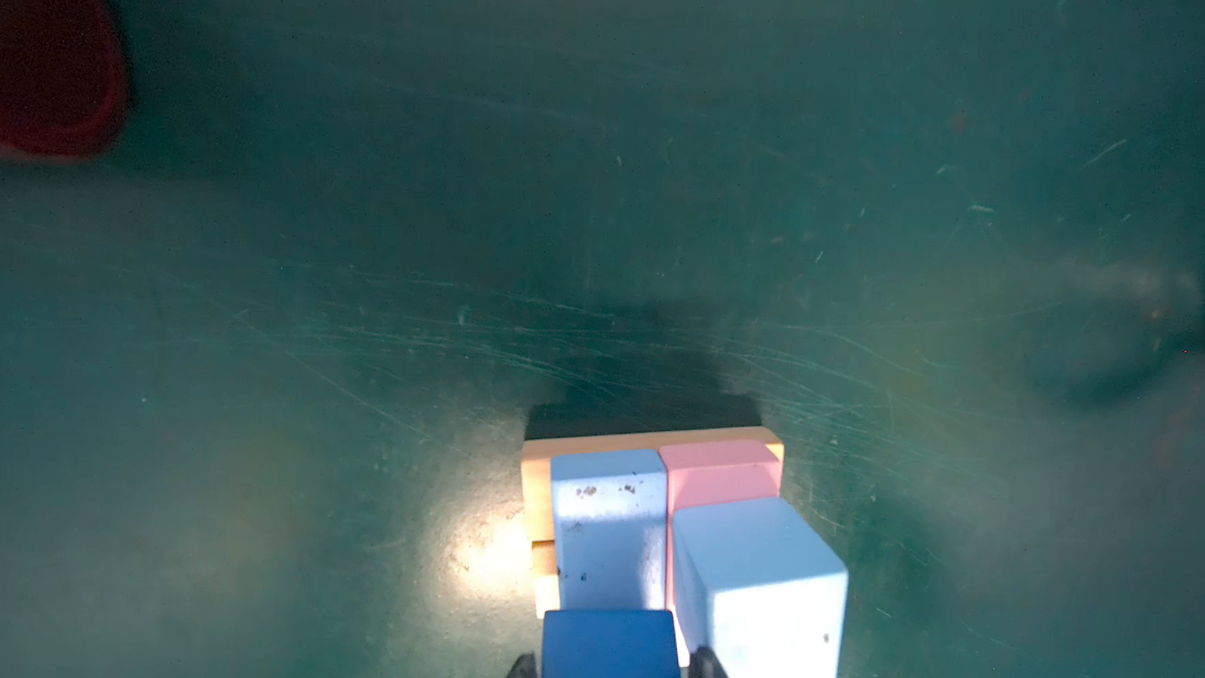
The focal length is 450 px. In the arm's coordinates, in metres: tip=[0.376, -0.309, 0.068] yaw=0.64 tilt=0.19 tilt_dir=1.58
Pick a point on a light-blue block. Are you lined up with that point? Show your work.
Light-blue block: pixel (608, 487)
Where the gripper would land: (607, 672)
Offset right in the picture ~ 0.004 m
Offset up in the picture ~ 0.026 m
Picture right, in the arm's axes = (cos(yaw), sin(yaw)) = (cos(0.64), sin(0.64)) = (0.802, 0.597)
Picture up, in the arm's axes = (-sin(yaw), cos(yaw)) = (-0.597, 0.802)
Move = offset right * picture right + offset up * picture up = 0.004 * (0.802, 0.597) + 0.026 * (-0.597, 0.802) = (-0.012, 0.023) m
New position = tip + move = (0.376, -0.309) + (-0.012, 0.023) = (0.364, -0.286) m
Length of the move = sqrt((-0.012)**2 + 0.023**2) = 0.026 m
Lined up (within 0.02 m)? 0.026 >= 0.02, so no
